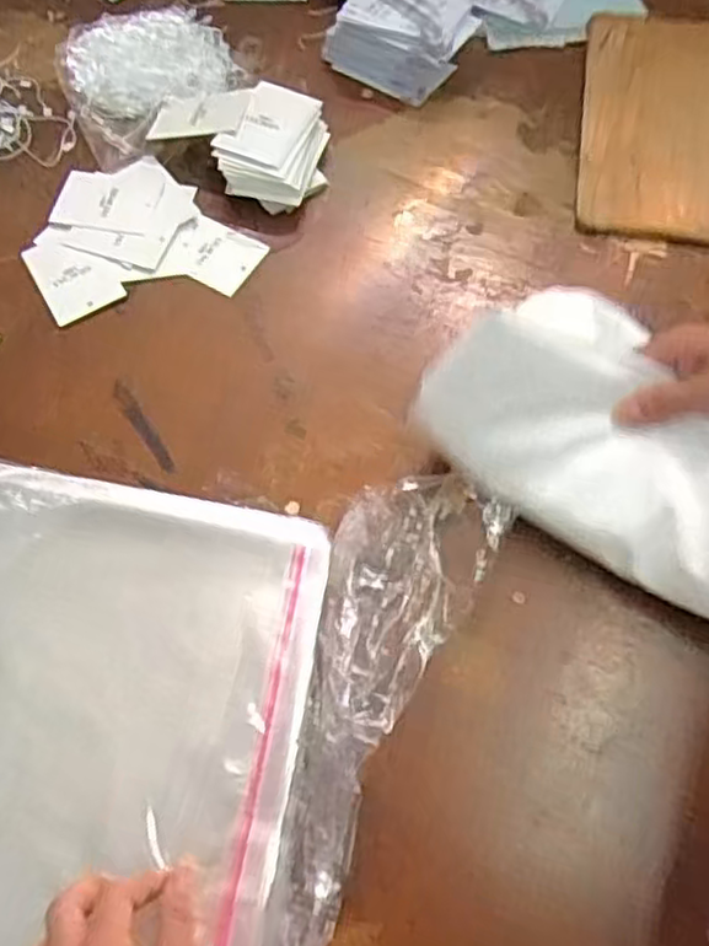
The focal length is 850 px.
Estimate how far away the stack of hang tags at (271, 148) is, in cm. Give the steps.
Edges: (270, 83), (270, 214)
Actual size ≈ 11.6 cm
Size in pixels = 214 - 83 = 131 px
Depth = focal length · actual size / size in pixels = 850 · 11.6 / 131 = 75.3 cm
